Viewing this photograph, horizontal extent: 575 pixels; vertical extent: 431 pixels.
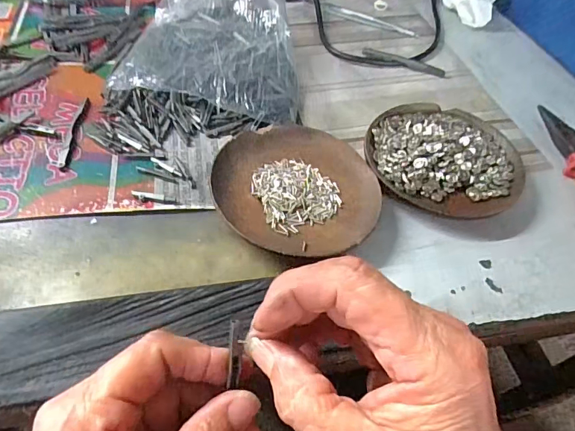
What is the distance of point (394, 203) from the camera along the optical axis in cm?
31.8

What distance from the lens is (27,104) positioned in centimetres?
33.7

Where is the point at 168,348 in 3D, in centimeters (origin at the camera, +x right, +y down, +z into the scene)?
(-4.7, 5.2, 16.5)

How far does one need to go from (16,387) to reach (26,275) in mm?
70

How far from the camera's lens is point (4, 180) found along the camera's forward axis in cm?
28.6

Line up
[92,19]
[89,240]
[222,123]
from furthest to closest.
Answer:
1. [92,19]
2. [222,123]
3. [89,240]

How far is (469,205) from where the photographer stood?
1.042 feet

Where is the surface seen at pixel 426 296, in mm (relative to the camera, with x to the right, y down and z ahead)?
(86, 50, 275)

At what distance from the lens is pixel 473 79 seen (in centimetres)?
42.4

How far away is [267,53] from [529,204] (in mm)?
238

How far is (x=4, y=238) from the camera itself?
26.1cm

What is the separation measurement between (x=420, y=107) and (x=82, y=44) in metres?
0.310

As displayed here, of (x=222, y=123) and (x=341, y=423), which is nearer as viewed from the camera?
(x=341, y=423)

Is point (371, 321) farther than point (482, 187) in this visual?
No

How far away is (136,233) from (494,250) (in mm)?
241

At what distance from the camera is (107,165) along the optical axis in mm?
306

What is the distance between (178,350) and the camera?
167 mm

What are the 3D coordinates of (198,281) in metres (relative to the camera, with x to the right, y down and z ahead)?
(-0.055, 0.041, 0.261)

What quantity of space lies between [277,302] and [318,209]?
149mm

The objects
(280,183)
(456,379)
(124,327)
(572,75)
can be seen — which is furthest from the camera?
(572,75)

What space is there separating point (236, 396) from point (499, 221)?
23.5 centimetres

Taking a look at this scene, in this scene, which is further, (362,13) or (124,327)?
(362,13)

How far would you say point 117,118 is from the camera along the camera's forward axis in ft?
1.082
